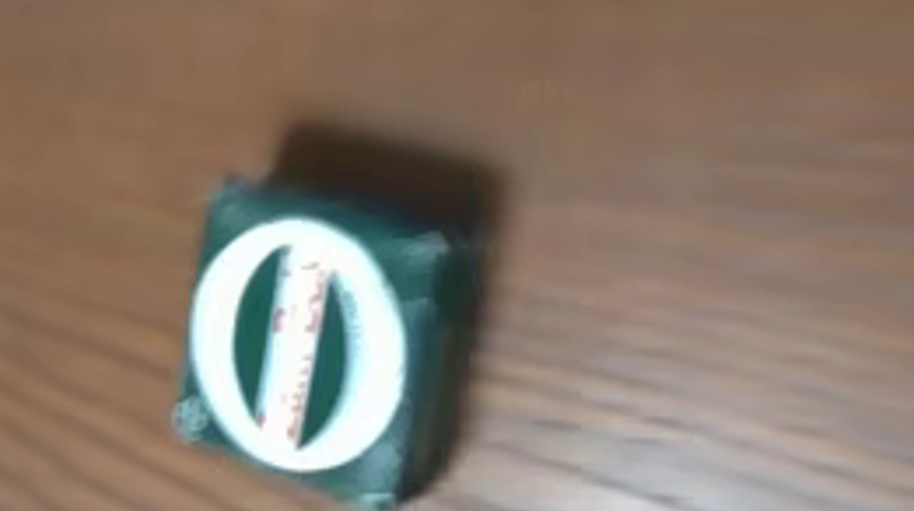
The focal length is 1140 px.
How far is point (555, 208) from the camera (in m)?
0.251
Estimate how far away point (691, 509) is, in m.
0.243
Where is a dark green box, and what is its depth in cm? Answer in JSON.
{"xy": [334, 281], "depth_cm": 25.0}
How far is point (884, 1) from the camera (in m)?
0.215
